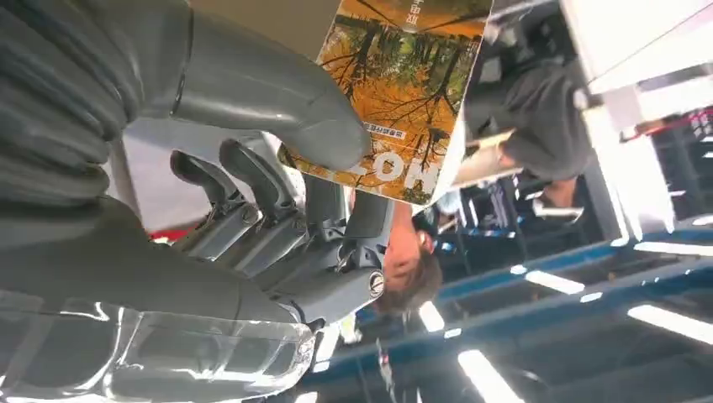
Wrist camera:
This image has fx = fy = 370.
1. The point at (115, 180) and the point at (586, 305): distance?
A: 428 cm
B: 838 cm
A
2. What distance is the point at (115, 180) from the camera at?
A: 289 cm
B: 437 cm
C: 660 cm
D: 192 cm
D
3. Quick one: depth of the point at (586, 305)?
A: 625 cm
B: 377 cm
B
